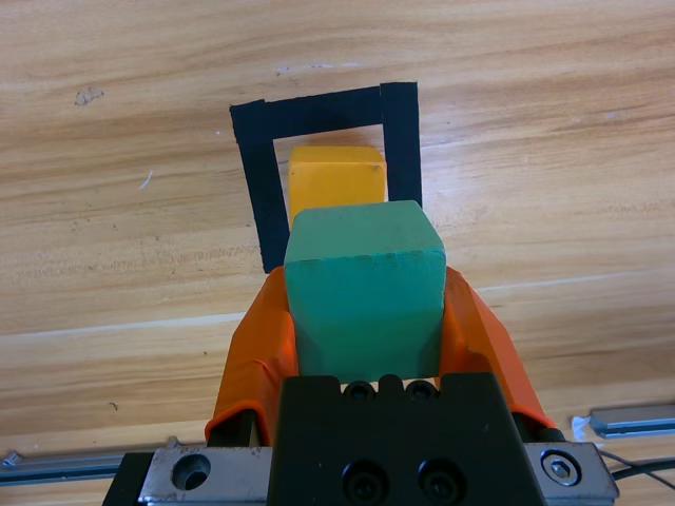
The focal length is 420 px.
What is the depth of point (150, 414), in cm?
31.9
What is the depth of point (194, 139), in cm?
23.5
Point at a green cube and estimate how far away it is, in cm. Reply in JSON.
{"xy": [366, 288], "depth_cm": 10.9}
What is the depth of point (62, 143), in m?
0.236
